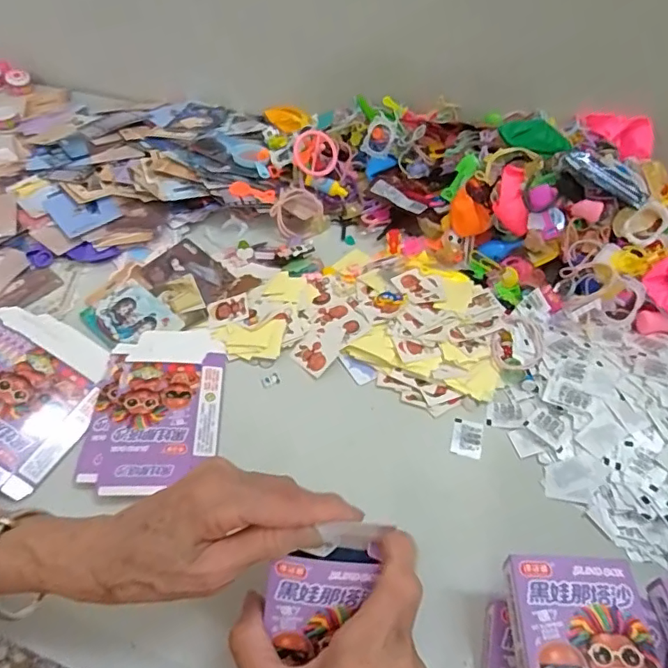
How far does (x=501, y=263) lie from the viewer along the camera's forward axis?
53.1cm

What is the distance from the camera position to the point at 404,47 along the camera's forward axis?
2.075ft

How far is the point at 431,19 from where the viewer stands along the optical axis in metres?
0.600

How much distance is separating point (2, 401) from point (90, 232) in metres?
0.217

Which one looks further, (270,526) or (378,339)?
(378,339)

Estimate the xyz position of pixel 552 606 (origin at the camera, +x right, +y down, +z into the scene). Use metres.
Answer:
(0.117, 0.146, 0.282)

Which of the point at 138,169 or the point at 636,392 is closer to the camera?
the point at 636,392

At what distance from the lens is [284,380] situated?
1.510 feet

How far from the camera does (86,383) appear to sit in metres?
0.442

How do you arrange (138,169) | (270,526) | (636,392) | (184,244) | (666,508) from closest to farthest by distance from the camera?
(270,526) → (666,508) → (636,392) → (184,244) → (138,169)

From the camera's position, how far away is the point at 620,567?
0.969ft

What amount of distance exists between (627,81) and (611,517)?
1.849 ft

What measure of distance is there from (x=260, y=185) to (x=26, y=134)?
1.200 feet

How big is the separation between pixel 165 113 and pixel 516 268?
50.6 centimetres

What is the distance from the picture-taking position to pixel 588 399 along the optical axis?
414 millimetres

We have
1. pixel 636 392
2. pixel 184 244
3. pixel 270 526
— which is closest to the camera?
pixel 270 526

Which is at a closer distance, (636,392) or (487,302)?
(636,392)

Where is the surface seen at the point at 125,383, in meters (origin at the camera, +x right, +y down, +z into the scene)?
(-0.175, 0.041, 0.442)

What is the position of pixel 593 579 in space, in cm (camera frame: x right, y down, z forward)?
(14.3, 13.5, 29.1)

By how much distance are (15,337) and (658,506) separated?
510mm

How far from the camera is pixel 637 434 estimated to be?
0.392 metres

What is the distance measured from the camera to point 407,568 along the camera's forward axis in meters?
0.263

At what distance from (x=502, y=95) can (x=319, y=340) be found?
0.439 m
